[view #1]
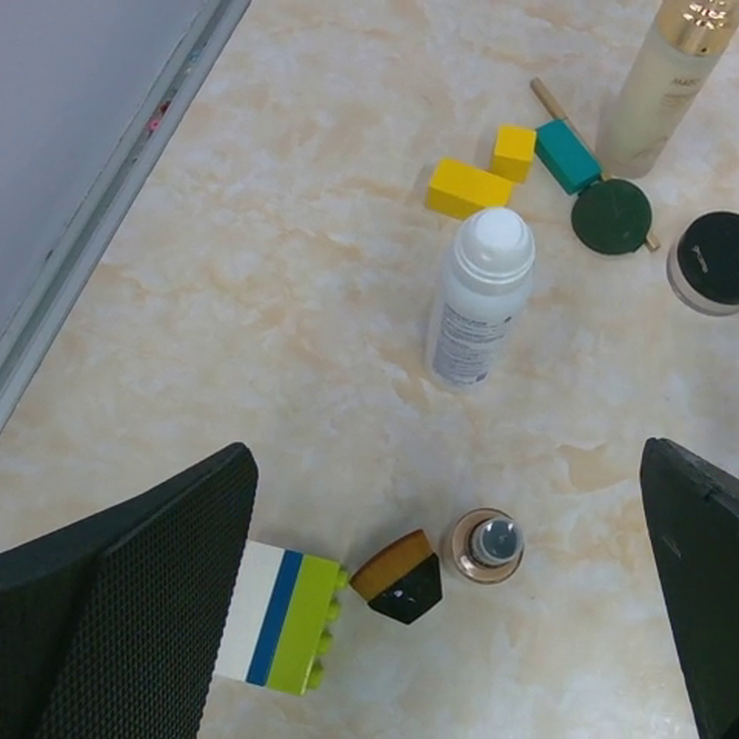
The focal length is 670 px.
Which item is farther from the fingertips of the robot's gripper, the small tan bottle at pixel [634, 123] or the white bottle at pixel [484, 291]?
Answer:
small tan bottle
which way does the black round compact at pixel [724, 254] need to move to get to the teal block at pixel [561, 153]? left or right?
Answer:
left
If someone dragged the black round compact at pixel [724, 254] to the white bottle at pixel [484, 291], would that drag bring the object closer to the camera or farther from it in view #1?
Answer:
closer
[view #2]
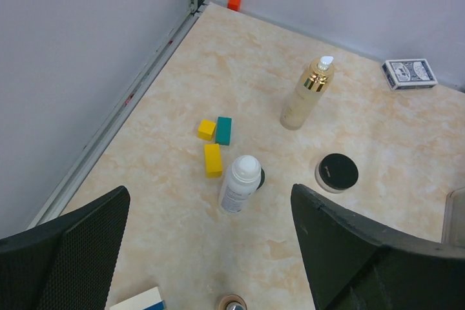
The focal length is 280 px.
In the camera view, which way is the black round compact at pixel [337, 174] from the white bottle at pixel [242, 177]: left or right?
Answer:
right
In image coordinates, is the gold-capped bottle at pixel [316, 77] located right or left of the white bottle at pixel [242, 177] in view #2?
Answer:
right
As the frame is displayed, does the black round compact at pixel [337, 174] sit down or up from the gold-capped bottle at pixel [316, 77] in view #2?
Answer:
down
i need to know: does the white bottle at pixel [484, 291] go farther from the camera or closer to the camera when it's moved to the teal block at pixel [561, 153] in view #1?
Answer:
farther
